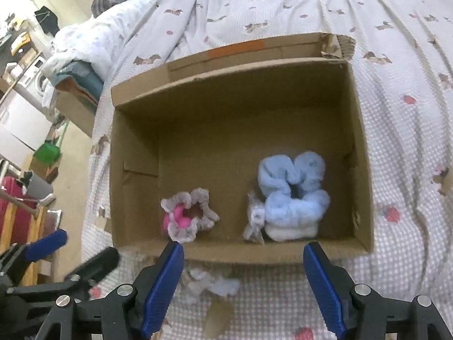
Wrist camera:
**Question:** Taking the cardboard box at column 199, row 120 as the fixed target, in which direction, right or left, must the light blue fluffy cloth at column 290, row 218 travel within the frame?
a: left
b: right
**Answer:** a: left

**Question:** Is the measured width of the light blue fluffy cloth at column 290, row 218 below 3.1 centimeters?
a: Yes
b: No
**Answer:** b: No

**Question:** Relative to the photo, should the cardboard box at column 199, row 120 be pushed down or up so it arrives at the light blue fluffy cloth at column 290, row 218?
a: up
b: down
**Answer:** b: down

